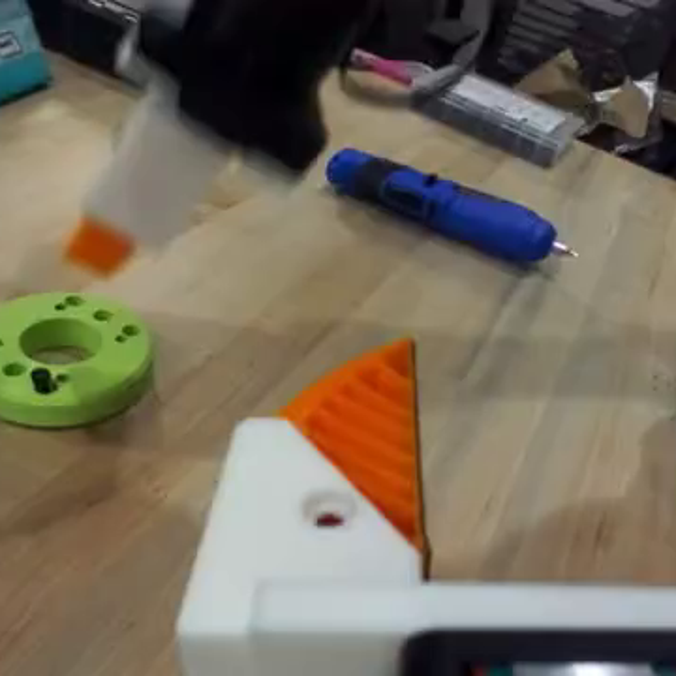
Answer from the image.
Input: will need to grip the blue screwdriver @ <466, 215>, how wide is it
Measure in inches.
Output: 1.7
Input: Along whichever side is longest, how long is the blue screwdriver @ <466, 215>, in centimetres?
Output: 23.1
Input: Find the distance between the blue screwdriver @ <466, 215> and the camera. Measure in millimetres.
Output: 569
